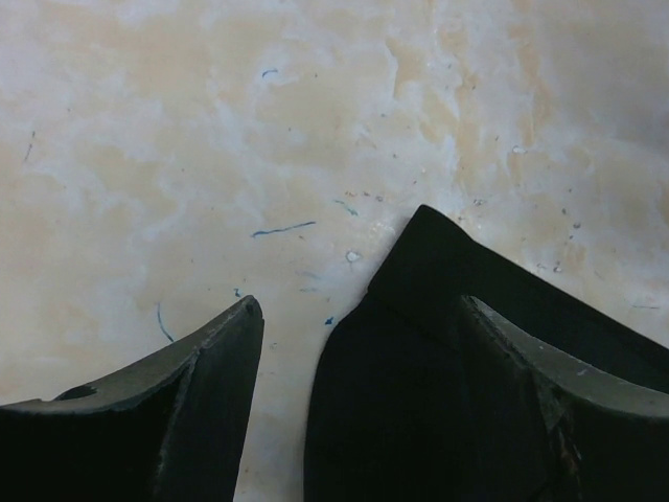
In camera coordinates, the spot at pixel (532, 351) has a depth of 10 cm.
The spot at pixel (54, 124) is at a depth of 18 cm.
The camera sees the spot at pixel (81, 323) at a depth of 16 cm.
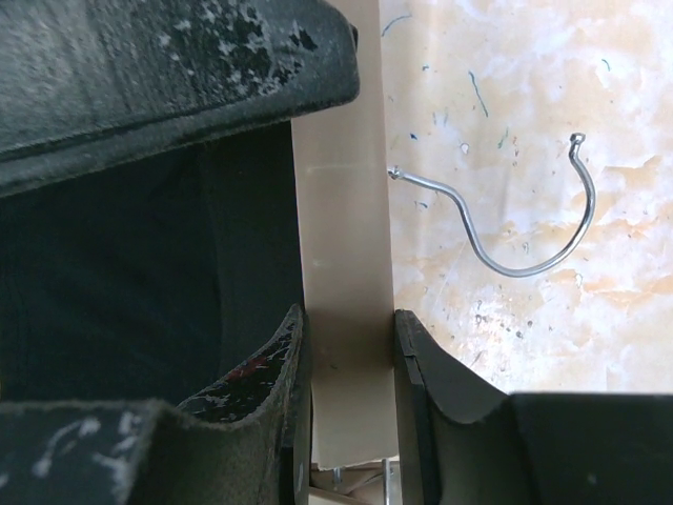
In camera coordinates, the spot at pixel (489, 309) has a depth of 21 cm.
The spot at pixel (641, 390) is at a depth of 20 cm.
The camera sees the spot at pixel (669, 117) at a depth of 21 cm.
